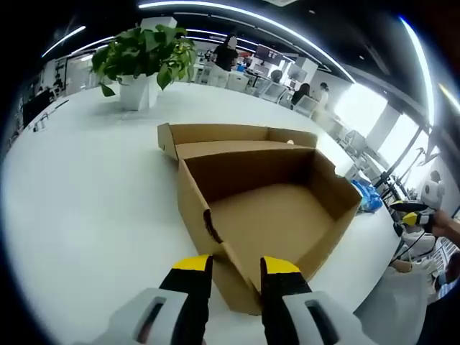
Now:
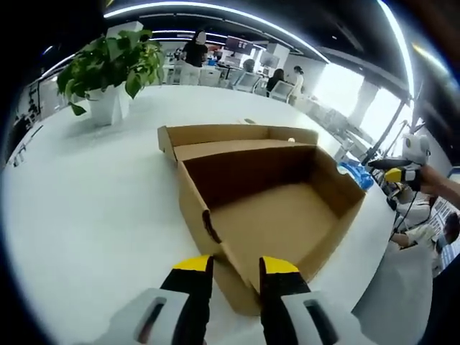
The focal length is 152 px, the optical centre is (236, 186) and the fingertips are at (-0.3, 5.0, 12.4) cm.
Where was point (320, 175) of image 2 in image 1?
[319, 179]
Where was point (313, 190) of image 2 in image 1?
[311, 193]
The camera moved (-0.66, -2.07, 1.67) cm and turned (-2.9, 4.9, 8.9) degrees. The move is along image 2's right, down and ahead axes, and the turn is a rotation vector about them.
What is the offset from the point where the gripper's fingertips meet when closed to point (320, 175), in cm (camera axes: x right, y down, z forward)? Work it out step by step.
Same point in image 1: (319, 179)
Lens distortion: too large to triangulate
Depth ≈ 28.5 cm
Right of the camera ≈ 17.8 cm
Down from the camera ≈ -2.4 cm
From the fingertips = (right, down, depth) - fingertips = (17.8, -2.4, 28.5) - (-0.3, 5.0, 12.4) = (18.1, -7.4, 16.1) cm
Between the fingers? no
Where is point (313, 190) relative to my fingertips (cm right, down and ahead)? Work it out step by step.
Same point in image 1: (311, 193)
Lens distortion: too large to triangulate
Depth ≈ 30.3 cm
Right of the camera ≈ 16.8 cm
Down from the camera ≈ 0.7 cm
From the fingertips = (right, down, depth) - fingertips = (16.8, 0.7, 30.3) - (-0.3, 5.0, 12.4) = (17.1, -4.3, 17.9) cm
Between the fingers? no
